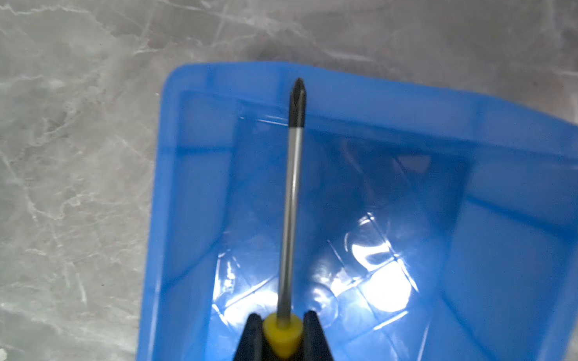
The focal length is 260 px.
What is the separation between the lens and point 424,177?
128 mm

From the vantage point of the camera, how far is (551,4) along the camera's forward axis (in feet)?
0.382

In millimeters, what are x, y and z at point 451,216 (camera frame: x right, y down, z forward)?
(76, 16, 129)

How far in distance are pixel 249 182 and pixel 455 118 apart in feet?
0.304

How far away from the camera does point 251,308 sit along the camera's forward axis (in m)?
0.148

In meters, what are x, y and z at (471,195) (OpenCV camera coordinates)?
(0.081, 0.006, 0.124)

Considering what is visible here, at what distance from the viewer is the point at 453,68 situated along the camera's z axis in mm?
123

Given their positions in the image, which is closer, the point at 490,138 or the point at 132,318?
the point at 490,138

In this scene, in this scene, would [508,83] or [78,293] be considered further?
[78,293]

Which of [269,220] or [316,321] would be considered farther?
[269,220]

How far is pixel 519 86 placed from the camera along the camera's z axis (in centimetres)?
12.2

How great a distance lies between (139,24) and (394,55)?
131mm

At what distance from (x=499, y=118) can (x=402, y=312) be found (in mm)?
101

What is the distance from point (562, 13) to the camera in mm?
116

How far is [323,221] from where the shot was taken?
0.450 feet

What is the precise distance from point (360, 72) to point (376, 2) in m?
0.030

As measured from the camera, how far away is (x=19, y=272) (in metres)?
0.164

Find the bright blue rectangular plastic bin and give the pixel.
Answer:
(518, 212)
